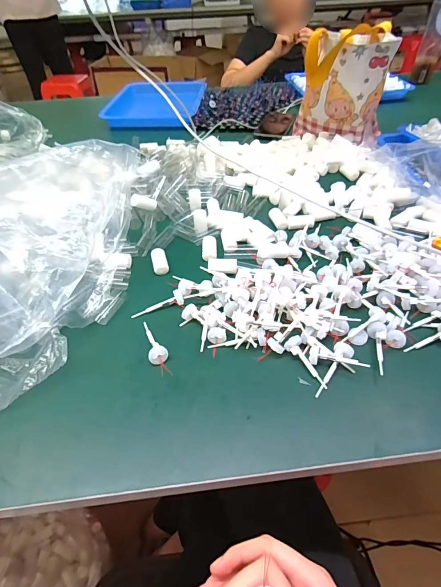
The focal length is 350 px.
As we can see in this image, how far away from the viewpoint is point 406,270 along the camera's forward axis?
18.18 inches

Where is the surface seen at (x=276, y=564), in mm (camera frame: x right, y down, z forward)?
(39, 191, 244)

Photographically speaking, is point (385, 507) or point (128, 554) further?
point (385, 507)

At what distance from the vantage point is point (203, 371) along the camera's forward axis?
0.373 metres

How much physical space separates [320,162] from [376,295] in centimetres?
37.9

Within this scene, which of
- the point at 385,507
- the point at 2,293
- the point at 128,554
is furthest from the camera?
the point at 385,507

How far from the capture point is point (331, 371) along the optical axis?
14.32 inches

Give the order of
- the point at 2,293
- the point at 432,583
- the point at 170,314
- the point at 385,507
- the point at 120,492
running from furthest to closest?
the point at 385,507 → the point at 432,583 → the point at 170,314 → the point at 2,293 → the point at 120,492

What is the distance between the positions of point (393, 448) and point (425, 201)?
436mm

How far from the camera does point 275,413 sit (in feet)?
1.112

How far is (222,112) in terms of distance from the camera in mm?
949

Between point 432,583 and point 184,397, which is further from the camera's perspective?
point 432,583

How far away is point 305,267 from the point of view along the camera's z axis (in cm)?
48.7

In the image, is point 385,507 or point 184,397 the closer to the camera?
point 184,397

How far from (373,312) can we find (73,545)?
0.744 metres

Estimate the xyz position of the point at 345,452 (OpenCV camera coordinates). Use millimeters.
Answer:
(112, 143, 311)

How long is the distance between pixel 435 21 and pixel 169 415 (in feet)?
4.465

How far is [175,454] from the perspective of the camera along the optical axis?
31.5cm

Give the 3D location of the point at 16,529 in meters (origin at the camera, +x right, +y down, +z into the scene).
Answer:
(-0.411, 0.476, 0.696)

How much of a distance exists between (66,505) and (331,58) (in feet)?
2.627

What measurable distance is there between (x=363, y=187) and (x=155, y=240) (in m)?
0.386

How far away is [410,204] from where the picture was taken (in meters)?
0.594

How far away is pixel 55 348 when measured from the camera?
37.5 cm
